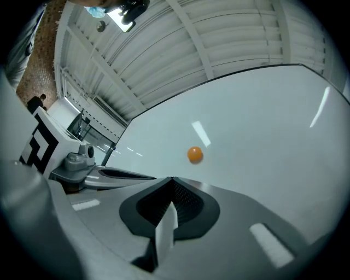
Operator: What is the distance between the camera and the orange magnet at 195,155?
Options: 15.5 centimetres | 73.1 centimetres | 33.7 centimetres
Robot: 15.5 centimetres
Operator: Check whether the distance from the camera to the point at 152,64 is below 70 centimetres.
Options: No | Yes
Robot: No
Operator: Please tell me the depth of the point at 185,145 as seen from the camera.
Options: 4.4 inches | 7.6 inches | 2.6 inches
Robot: 7.6 inches
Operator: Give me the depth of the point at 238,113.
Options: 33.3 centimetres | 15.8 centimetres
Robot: 15.8 centimetres
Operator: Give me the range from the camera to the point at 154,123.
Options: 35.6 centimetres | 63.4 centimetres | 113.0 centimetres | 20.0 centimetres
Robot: 35.6 centimetres
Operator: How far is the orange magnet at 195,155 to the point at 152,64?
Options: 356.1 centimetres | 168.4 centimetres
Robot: 168.4 centimetres
